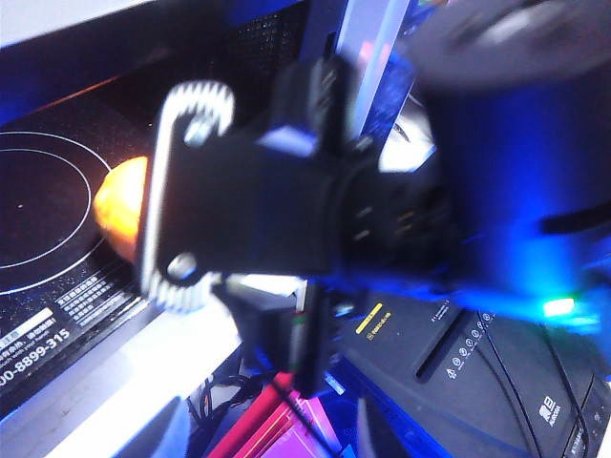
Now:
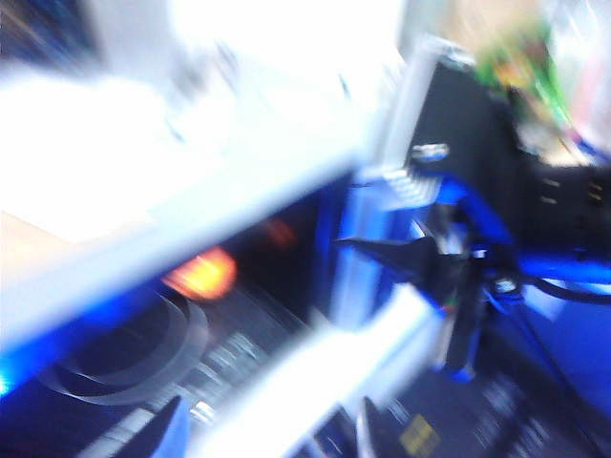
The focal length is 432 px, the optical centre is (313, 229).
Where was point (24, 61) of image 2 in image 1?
out of view
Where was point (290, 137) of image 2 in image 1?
out of view
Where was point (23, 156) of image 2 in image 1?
out of view
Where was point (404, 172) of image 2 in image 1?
moved
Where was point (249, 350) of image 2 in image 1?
hidden
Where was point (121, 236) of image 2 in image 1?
out of view
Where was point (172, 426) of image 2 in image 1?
on the gripper
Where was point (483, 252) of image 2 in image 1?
moved
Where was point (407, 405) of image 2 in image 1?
hidden
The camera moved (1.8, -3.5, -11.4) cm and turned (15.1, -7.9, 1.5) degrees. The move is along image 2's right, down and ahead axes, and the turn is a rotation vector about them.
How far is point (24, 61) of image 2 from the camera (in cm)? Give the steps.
Match in image 1: out of view, so can't triangulate
Depth ≈ 52.7 cm
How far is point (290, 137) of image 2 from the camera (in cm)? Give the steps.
Match in image 1: out of view, so can't triangulate
Depth ≈ 39.1 cm
